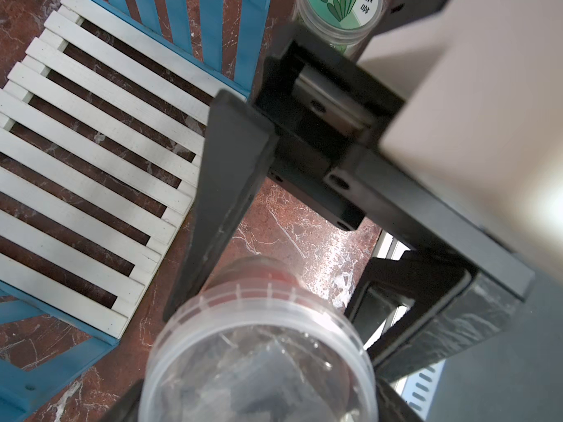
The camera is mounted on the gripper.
> What's the left-right and up-down distance between where the gripper is pointing and the leaf-label jar at column 337, row 11? Measure in metres. Number only. Use signs: + is right and up.
0.075, 0.147
> How far am I from the seed container at column 259, row 400, measured at the fingertips? Measure in metres. Number only.
0.013
> how far forward along the gripper's pointing direction is the leaf-label jar at column 337, row 11 relative to the finger tips
Measure in metres. Number only.
0.262
